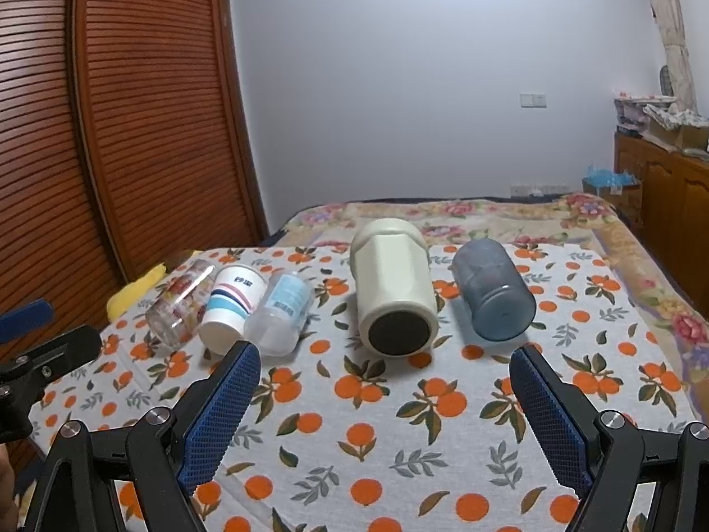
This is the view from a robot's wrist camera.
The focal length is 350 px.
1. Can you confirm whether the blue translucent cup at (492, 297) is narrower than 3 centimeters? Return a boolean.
False
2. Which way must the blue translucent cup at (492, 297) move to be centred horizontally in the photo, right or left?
left
